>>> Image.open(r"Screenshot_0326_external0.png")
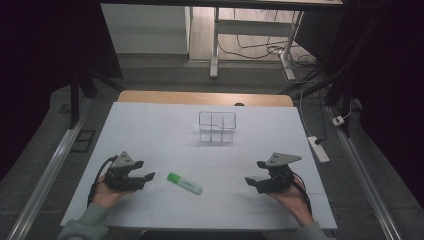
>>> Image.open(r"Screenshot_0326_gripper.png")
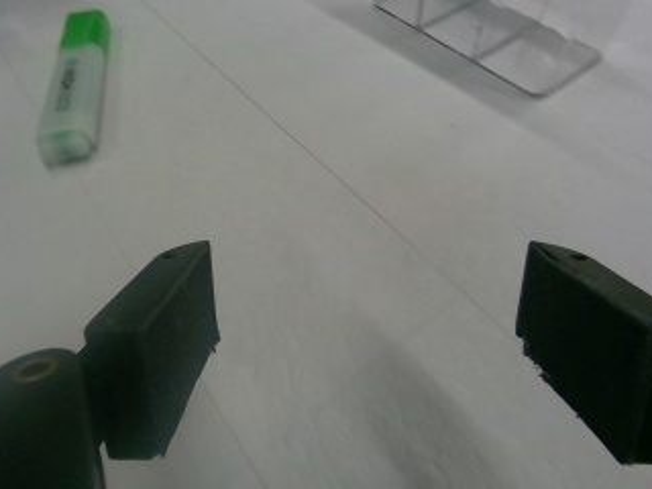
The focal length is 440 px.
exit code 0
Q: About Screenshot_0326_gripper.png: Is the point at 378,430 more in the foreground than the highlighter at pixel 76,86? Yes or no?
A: Yes.
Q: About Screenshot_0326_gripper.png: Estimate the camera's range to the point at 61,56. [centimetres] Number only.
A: 24
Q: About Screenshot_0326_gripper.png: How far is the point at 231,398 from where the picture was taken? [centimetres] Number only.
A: 15
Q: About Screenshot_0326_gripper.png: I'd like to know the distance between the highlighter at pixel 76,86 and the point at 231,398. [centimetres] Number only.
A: 18
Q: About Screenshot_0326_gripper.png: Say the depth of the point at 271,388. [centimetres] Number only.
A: 15
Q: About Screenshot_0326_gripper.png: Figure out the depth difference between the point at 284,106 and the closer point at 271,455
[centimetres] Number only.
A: 9
